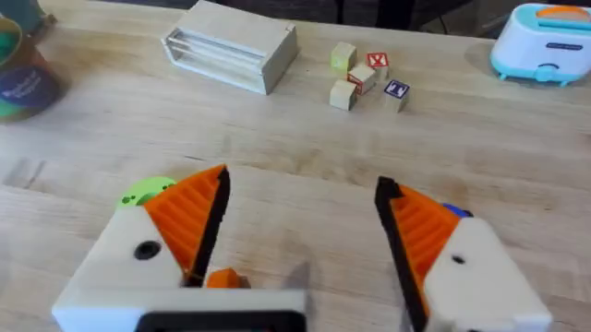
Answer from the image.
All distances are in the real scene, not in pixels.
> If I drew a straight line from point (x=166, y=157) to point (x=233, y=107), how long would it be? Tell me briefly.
About 12.2 centimeters apart.
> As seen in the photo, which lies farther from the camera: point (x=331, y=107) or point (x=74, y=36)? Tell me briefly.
It would be point (x=74, y=36).
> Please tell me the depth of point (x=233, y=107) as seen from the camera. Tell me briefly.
51.7 centimeters or so.
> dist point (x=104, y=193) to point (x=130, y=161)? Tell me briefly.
roughly 5.3 centimeters
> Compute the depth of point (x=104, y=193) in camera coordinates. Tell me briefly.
45.1 centimeters.
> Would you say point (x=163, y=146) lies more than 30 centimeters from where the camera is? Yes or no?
Yes
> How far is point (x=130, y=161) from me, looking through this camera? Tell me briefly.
47.5 centimeters, roughly.
